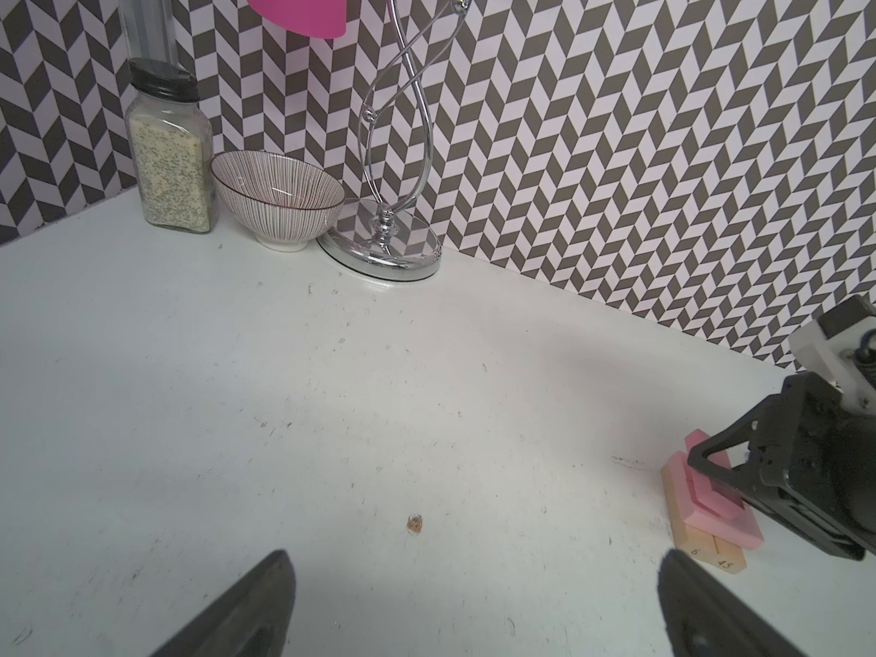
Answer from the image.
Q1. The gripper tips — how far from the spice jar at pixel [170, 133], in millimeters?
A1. Approx. 380 mm.

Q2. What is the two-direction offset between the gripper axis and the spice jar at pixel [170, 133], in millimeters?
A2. Left by 235 mm and up by 105 mm.

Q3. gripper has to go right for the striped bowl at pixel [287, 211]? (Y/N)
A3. N.

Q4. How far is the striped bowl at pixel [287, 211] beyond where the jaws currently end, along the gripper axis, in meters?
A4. Approx. 0.285 m.

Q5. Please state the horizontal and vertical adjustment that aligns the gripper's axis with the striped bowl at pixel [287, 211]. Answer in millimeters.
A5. Left by 155 mm and up by 49 mm.

